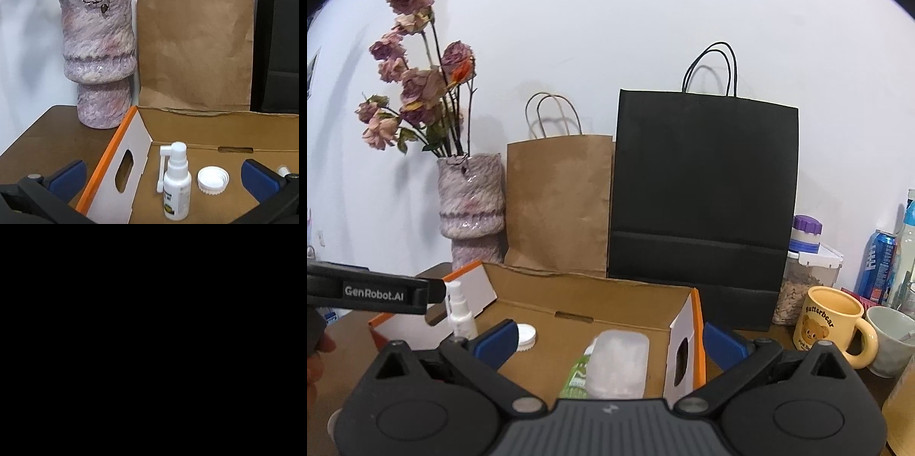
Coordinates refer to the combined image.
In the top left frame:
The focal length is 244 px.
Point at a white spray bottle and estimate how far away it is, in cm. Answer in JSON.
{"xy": [177, 189], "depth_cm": 23.3}
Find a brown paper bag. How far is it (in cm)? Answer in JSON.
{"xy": [193, 47], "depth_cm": 40.5}
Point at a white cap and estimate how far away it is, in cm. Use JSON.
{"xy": [213, 180], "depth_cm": 29.9}
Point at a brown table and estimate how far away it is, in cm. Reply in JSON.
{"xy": [35, 141], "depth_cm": 39.6}
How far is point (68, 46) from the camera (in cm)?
37.4
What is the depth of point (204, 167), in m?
0.32
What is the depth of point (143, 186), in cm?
30.8
